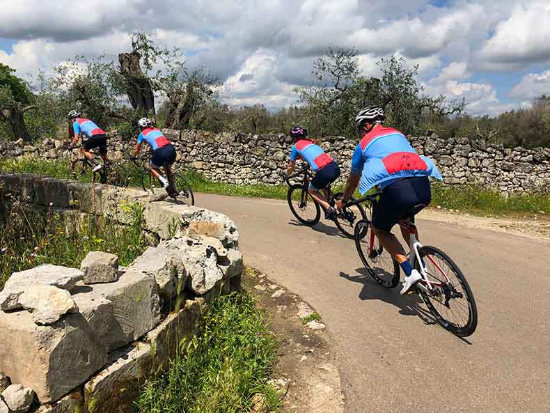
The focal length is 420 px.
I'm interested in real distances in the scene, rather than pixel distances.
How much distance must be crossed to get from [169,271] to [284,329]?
1.61 meters

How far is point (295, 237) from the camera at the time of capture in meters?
7.96

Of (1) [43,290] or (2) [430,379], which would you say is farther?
(2) [430,379]

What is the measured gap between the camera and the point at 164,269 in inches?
132

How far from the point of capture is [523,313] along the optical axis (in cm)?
467

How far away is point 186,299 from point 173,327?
1.28 ft

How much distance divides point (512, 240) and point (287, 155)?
32.2 ft

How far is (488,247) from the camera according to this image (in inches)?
291

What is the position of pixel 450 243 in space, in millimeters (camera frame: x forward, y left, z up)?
(7680, -3231, -678)

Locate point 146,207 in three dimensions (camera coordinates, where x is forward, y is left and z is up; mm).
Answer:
(5594, 1719, -19)

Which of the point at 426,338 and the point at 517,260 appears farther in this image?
the point at 517,260

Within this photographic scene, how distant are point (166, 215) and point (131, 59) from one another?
18873 millimetres

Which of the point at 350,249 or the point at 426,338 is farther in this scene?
the point at 350,249

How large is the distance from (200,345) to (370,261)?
2.95 metres

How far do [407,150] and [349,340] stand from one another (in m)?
1.97

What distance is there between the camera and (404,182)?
4.01 m

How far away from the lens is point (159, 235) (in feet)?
17.5

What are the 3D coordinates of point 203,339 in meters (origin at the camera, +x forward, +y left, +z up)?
(3.67, 0.63, -1.17)

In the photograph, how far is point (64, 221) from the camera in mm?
6172

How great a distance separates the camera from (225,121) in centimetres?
2394

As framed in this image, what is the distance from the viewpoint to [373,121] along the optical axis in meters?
4.53

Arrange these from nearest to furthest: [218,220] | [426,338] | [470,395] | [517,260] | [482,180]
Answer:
[470,395] → [426,338] → [218,220] → [517,260] → [482,180]

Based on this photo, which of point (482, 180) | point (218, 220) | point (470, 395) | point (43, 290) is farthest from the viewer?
point (482, 180)
